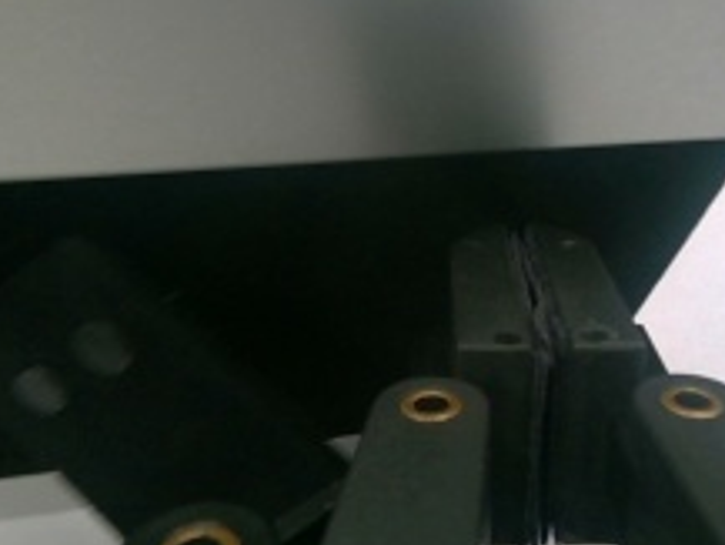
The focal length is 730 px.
**Question:** Which of these is closer to the viewer: the point at column 713, row 208 or the point at column 202, row 543?
**Answer:** point at column 202, row 543

**Question:** Which of these is closer to the viewer: the point at column 121, row 81 or the point at column 45, row 486?
**Answer:** point at column 121, row 81

**Question:** Which of these is closer to the viewer: the point at column 562, row 332 or the point at column 218, row 101?
**Answer:** point at column 562, row 332

**Question:** Depth reading at the point at column 111, row 309, in inches? A rough figure will do.
**Answer:** 5

**Question:** Judging from the image, how far is the point at column 45, row 486 from the point at column 562, row 332, in inches? A rough figure will do.
**Answer:** 6

**Question:** Distance, the point at column 202, row 543 to the point at column 111, row 309, in inches? A rough figure will do.
**Answer:** 3

